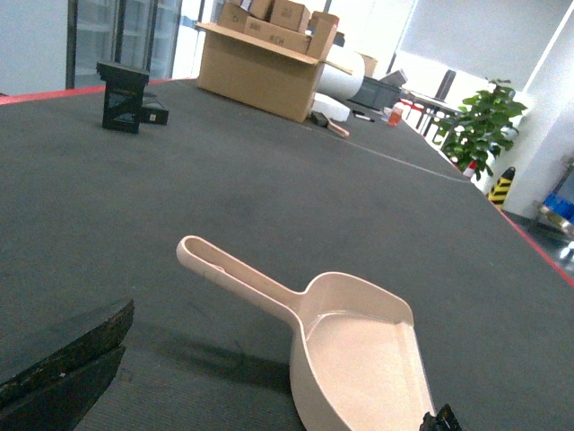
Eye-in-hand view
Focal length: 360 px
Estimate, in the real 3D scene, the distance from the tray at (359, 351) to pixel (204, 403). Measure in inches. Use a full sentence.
In the real scene, the tray at (359, 351) and pixel (204, 403) are separated by 7.5 in, point to point.
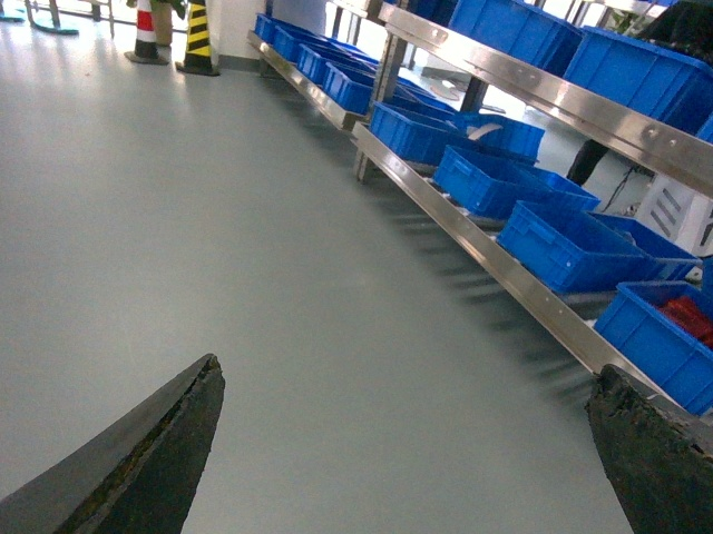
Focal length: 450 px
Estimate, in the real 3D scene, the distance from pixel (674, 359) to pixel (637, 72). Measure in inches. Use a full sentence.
In the real scene, pixel (674, 359) and pixel (637, 72) are separated by 30.5 in, point to point.
